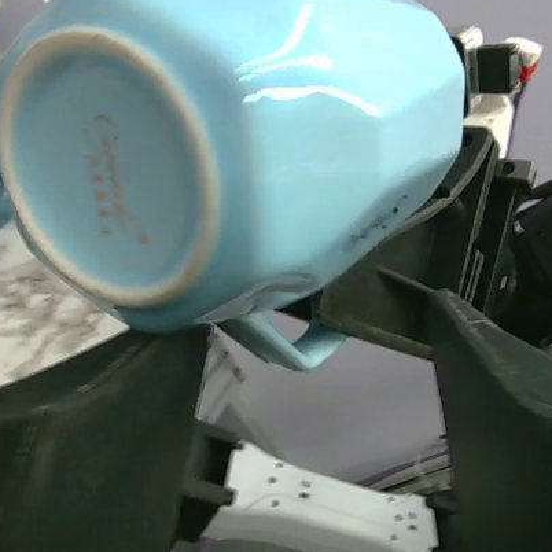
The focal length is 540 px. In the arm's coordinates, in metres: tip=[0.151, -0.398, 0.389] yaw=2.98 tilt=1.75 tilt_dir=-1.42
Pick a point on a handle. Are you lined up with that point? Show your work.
Handle: at (251, 331)
Going straight down, the gripper lands at: (262, 331)
Error right in the image: about -0.008 m
Error up in the image: about -0.009 m
Image right, in the arm's axes = (cos(yaw), sin(yaw)) = (cos(2.98), sin(2.98)) = (-0.987, 0.161)
Image up, in the arm's axes = (-sin(yaw), cos(yaw)) = (-0.161, -0.987)
Move = error right * image right + error up * image up = -0.008 * (-0.987, 0.161) + (-0.009) * (-0.161, -0.987) = (0.009, 0.008) m
New position = tip + move = (0.151, -0.398) + (0.009, 0.008) = (0.160, -0.390) m
Distance to move = sqrt(0.009^2 + 0.008^2) = 0.012 m
Lined up (within 0.02 m)? 0.012 < 0.02, so yes
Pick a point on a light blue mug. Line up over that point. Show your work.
Light blue mug: at (219, 122)
Going straight down, the gripper lands at: (262, 331)
Error right in the image: about -0.063 m
Error up in the image: about -0.045 m, after correcting for the viewing angle (in raw pixels, the point is above the landing spot)
Image right, in the arm's axes = (cos(yaw), sin(yaw)) = (cos(2.98), sin(2.98)) = (-0.987, 0.161)
Image up, in the arm's axes = (-sin(yaw), cos(yaw)) = (-0.161, -0.987)
Move = error right * image right + error up * image up = -0.063 * (-0.987, 0.161) + (-0.045) * (-0.161, -0.987) = (0.069, 0.034) m
New position = tip + move = (0.151, -0.398) + (0.069, 0.034) = (0.220, -0.364) m
Distance to move = sqrt(0.069^2 + 0.034^2) = 0.077 m
Lined up already (within 0.02 m)? 0.077 >= 0.02, so no
